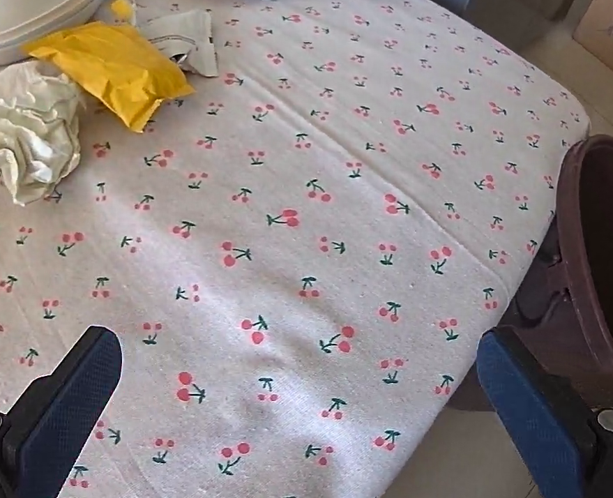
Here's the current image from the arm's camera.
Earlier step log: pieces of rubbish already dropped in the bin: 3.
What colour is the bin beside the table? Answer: The bin is dark brown.
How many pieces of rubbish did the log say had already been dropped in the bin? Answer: The log said 3 pieces had already been dropped in the bin.
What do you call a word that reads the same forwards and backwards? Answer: It is called a palindrome.
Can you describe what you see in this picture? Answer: A table covered with a cherry-print cloth has crumpled paper and wrappers at its upper left, with a dark brown bin beside it on the right and two gripper fingers in the foreground.
I want to know how far the cherry-print tablecloth near 287,184 is from the camera. Report lengths in centimetres. Answer: 24.8 centimetres
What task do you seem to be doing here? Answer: Probably clearing rubbish off the table.
